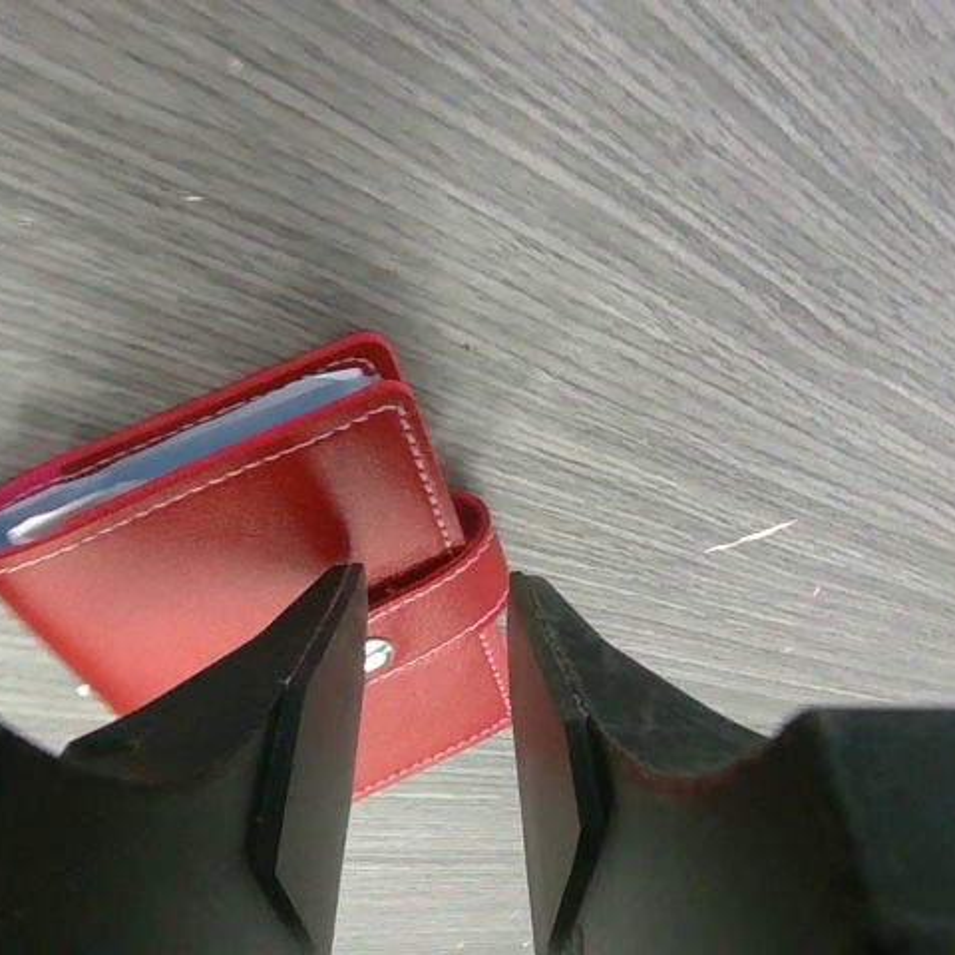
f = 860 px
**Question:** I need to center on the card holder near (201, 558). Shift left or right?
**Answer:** left

